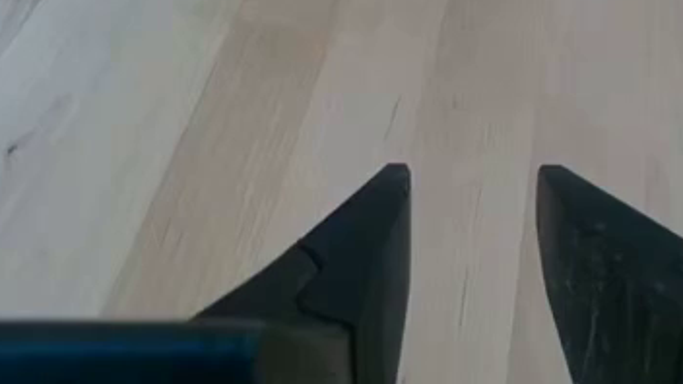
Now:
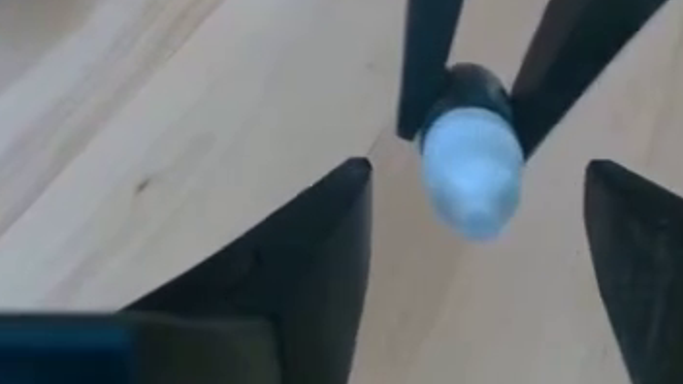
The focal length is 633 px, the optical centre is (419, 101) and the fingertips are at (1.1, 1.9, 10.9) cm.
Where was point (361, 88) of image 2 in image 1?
[192, 35]
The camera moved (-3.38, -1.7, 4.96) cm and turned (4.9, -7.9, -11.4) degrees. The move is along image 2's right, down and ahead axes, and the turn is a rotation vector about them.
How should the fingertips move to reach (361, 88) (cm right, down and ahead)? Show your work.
Match in image 1: (192, 35)
Lens distortion: small
Corrected for the turn = (192, 35) rotated by (-4.9, 7.9, 11.4) degrees = (299, 57)
Shift in x = 299 - 361 = -62 px
Pixels from centre = 299 - 419 = -120 px
Depth = (focal length * move right - pixels from centre * move ahead) / shift = (633 * (-3.38) - (-120) * 4.96) / (-62) = (-2139.54 - (-595.2)) / (-62) = -1544.34 / (-62) = 24.9 cm
Right of the camera = (x - centre x) * depth / focal length = (361 - 419) * 24.9 / 633 = -2.3 cm
Down from the camera = (y - centre y) * depth / focal length = (88 - 101) * 24.9 / 633 = -0.5 cm
From the fingertips = (right, down, depth) - fingertips = (-2.3, -0.5, 24.9) - (1.1, 1.9, 10.9) = (-3.4, -2.4, 14.0) cm
Between the fingers? no
